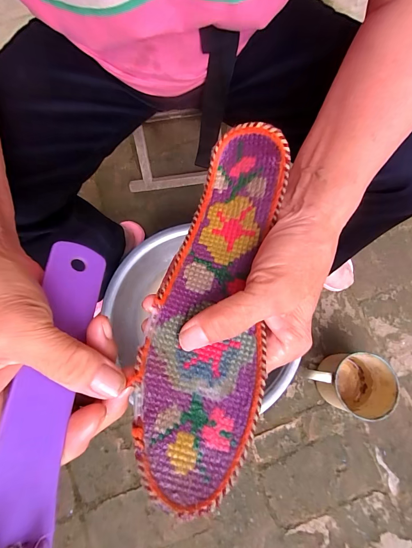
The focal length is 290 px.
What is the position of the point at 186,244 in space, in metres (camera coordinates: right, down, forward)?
(-0.013, -0.020, 0.200)

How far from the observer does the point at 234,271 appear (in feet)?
0.64

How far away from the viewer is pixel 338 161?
0.20 m

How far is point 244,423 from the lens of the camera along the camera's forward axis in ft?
0.56

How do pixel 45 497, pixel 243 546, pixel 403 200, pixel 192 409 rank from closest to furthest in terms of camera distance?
1. pixel 45 497
2. pixel 192 409
3. pixel 403 200
4. pixel 243 546

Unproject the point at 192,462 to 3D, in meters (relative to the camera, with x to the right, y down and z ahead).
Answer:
(-0.008, 0.105, 0.163)

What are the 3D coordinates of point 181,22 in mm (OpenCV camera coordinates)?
(-22, -234, 273)

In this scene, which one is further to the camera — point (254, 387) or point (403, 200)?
point (403, 200)

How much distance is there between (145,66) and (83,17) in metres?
0.10

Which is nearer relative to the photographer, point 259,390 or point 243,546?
point 259,390

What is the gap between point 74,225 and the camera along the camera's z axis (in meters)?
0.39

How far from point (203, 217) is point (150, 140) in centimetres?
63.5

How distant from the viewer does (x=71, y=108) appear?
1.119ft

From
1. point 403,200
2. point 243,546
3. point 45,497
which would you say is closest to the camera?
point 45,497

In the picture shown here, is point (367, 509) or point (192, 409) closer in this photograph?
point (192, 409)

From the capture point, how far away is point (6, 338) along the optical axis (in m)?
0.14

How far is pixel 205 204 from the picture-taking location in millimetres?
209

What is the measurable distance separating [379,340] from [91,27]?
0.72 m

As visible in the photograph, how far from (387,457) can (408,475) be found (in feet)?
0.15

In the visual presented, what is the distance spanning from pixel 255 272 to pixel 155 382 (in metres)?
0.09

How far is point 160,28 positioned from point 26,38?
0.21m

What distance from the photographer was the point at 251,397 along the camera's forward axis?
0.17m

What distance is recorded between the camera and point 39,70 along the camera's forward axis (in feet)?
1.04
